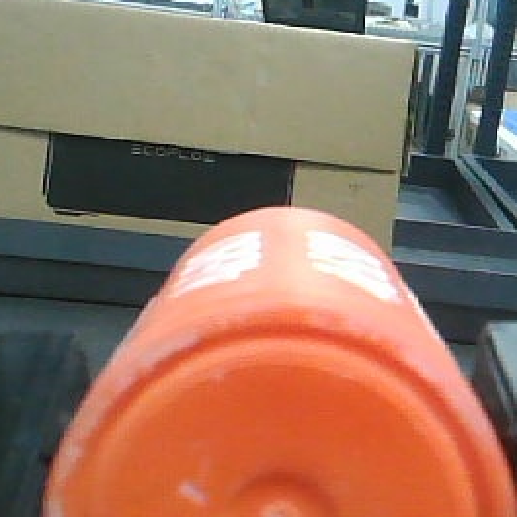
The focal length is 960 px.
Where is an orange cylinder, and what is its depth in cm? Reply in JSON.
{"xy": [279, 459], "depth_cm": 8.3}
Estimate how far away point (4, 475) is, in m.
0.08
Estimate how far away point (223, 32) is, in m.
0.91
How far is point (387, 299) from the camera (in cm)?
9.7
